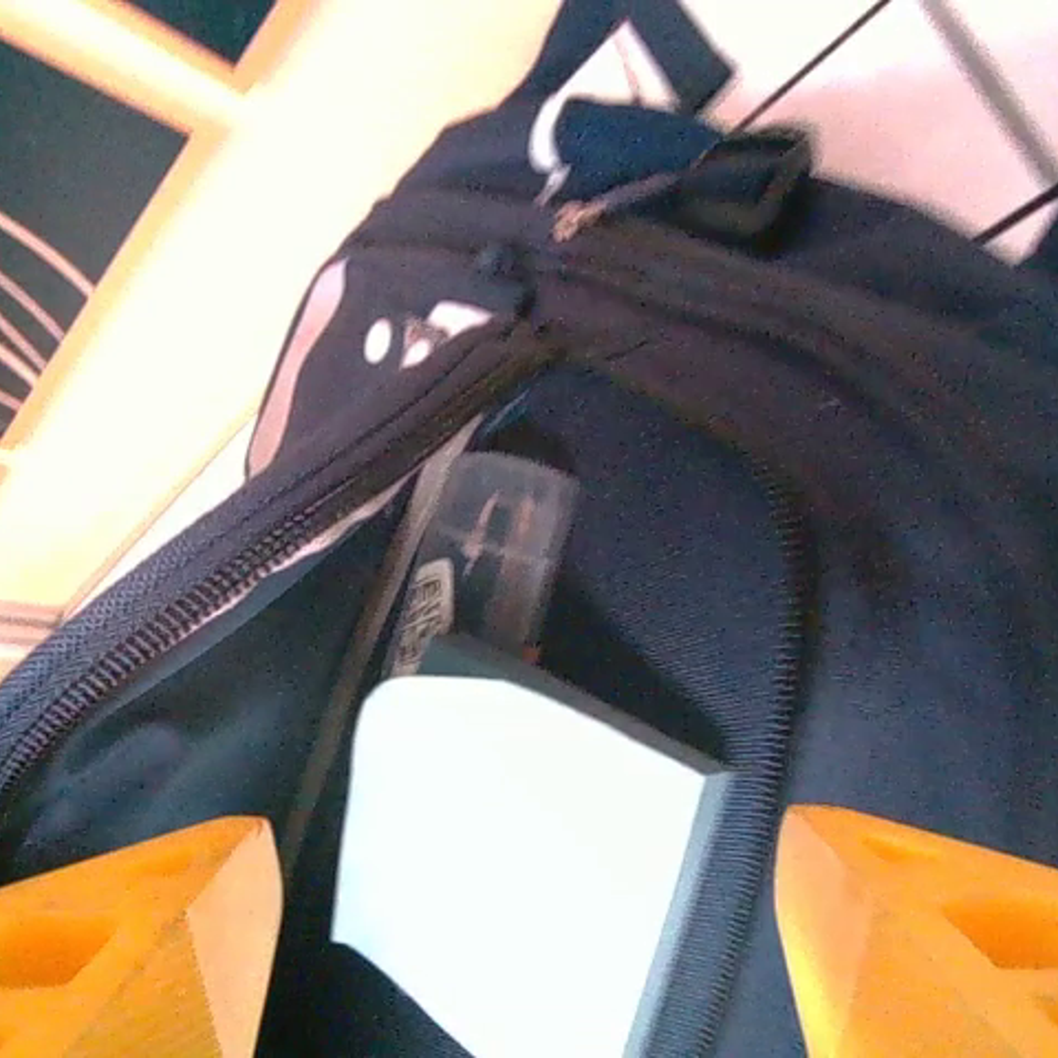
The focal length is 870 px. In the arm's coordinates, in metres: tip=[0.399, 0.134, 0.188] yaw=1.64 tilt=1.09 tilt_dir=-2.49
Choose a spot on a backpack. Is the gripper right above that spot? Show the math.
Backpack: pixel (889, 549)
Going straight down, the gripper lands at: (844, 856)
Error right in the picture ≈ 0.010 m
Error up in the picture ≈ 0.052 m
Picture right, in the arm's axes = (cos(yaw), sin(yaw)) = (cos(1.64), sin(1.64)) = (-0.069, 0.998)
Picture up, in the arm's axes = (-sin(yaw), cos(yaw)) = (-0.998, -0.069)
Move = error right × picture right + error up × picture up = 0.010 × (-0.069, 0.998) + 0.052 × (-0.998, -0.069) = (-0.053, 0.006) m
Goal = tip + move = (0.399, 0.134) + (-0.053, 0.006) = (0.346, 0.140) m
Length of the move = √((-0.053)² + 0.006²) = 0.053 m
Lined up (within 0.02 m)? 0.053 ≥ 0.02, so no
